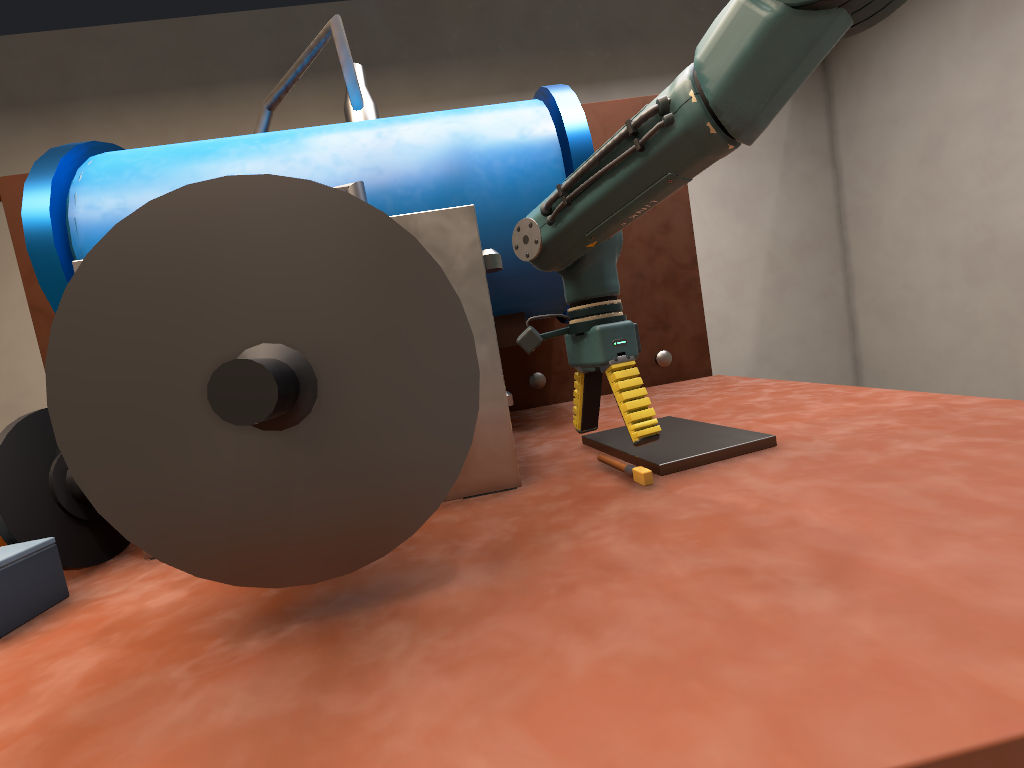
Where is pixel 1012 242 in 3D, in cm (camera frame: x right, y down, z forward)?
(191.6, -54.2, 173.3)

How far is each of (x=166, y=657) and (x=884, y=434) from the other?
2.330 ft

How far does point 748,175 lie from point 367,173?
234.6 cm

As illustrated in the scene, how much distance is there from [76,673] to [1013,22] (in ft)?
9.46

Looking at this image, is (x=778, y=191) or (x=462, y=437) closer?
(x=462, y=437)

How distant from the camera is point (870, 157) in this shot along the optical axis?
7.345 ft

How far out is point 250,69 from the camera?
213.7 centimetres

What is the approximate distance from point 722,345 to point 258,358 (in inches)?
99.55

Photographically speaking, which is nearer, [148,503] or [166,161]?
[148,503]

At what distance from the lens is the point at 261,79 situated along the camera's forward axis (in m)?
2.15

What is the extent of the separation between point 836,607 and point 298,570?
334 millimetres

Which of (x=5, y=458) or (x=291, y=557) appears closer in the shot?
(x=291, y=557)

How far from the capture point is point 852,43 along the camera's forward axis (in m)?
2.23

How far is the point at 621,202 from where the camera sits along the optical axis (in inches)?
15.39

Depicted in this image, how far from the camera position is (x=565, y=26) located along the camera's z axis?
88.97 inches

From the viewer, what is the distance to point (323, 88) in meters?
2.17

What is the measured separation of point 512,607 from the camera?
301 millimetres

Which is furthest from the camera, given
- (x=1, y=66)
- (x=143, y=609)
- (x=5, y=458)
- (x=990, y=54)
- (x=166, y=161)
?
(x=1, y=66)

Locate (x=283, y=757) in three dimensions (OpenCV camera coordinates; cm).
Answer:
(-10.6, 17.4, 21.1)

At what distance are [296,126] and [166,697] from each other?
2.52 m

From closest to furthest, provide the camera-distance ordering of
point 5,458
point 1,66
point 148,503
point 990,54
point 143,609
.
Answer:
point 148,503, point 143,609, point 5,458, point 990,54, point 1,66

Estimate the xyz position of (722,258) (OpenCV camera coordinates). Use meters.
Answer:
(1.123, -0.670, 2.416)

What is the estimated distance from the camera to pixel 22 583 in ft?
1.32
